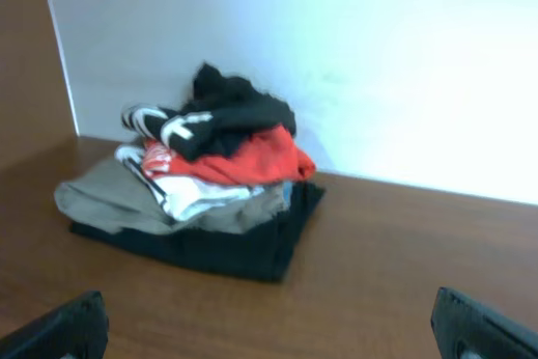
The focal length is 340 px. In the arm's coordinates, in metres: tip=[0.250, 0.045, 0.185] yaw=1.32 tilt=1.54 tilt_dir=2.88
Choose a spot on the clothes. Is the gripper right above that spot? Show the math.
Clothes: at (235, 104)
Going straight down, the gripper lands: below the image
Gap right in the image ≈ -0.046 m
Gap up in the image ≈ 0.401 m
Image right, in the arm's axes = (cos(yaw), sin(yaw)) = (cos(1.32), sin(1.32)) = (0.248, 0.969)
Image up, in the arm's axes = (-sin(yaw), cos(yaw)) = (-0.969, 0.248)
Move = gap right × image right + gap up × image up = -0.046 × (0.248, 0.969) + 0.401 × (-0.969, 0.248) = (-0.400, 0.055) m
Goal = tip + move = (0.250, 0.045) + (-0.400, 0.055) = (-0.150, 0.100) m
Length of the move = √((-0.400)² + 0.055²) = 0.404 m
Lined up (within 0.02 m)? 0.404 ≥ 0.02, so no
